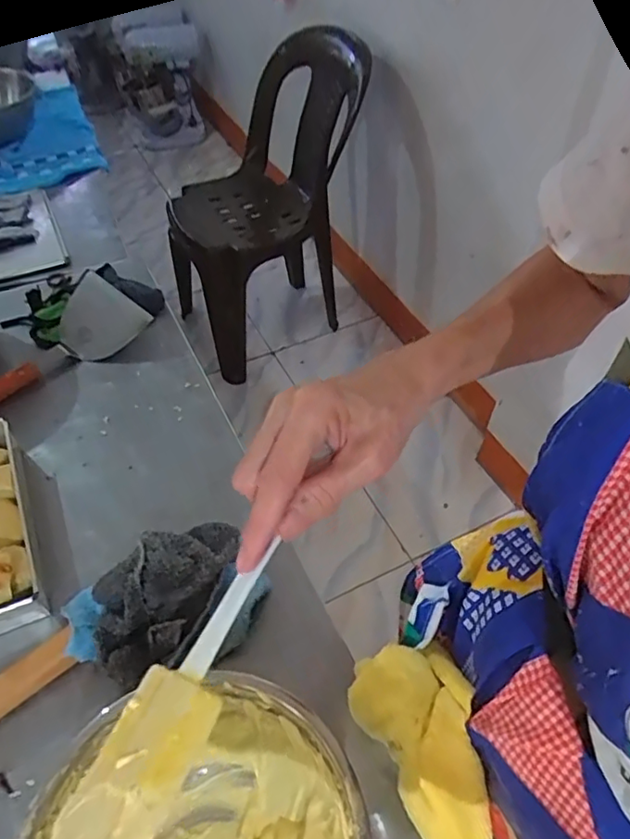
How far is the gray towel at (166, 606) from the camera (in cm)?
48.7
